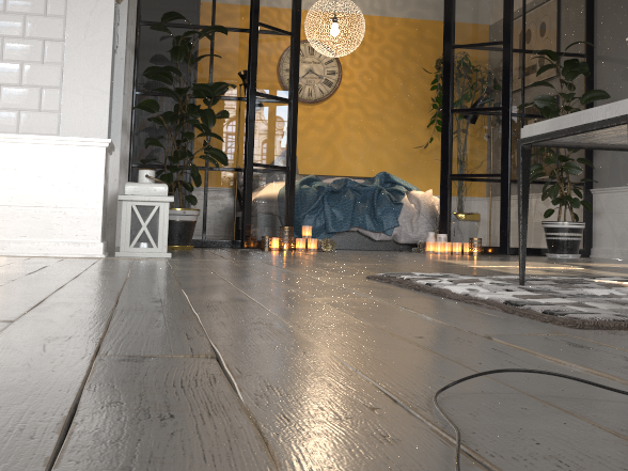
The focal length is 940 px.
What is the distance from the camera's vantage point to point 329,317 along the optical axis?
190cm

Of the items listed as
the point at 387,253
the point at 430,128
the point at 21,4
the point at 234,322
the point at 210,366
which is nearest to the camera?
the point at 210,366

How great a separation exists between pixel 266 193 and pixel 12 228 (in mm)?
2973

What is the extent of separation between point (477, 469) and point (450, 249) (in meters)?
7.10

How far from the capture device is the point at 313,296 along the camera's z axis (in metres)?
2.48

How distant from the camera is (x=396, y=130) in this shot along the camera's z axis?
35.0 ft

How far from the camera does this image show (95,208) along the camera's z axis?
4.79 m

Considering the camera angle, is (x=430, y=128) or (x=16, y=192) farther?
(x=430, y=128)

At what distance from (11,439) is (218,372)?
417mm

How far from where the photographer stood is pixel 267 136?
746 cm

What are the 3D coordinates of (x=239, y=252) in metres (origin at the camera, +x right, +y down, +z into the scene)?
(-0.51, 0.11, 6.57)

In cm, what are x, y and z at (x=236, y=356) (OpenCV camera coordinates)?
(-10, 16, 130)

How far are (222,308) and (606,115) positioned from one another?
3.48 feet

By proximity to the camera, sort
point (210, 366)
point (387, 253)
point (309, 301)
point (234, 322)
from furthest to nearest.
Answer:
point (387, 253), point (309, 301), point (234, 322), point (210, 366)

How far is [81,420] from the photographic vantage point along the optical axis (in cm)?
86

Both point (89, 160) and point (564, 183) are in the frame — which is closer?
point (89, 160)

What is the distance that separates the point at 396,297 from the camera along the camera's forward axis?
2.45 m

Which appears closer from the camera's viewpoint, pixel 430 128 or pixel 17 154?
pixel 17 154

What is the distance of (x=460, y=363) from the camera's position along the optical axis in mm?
1297

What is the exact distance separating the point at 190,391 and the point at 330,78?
31.7 feet

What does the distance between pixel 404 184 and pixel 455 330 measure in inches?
281

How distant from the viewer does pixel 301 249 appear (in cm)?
741

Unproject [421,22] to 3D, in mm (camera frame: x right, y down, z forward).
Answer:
(1237, -2449, 10693)
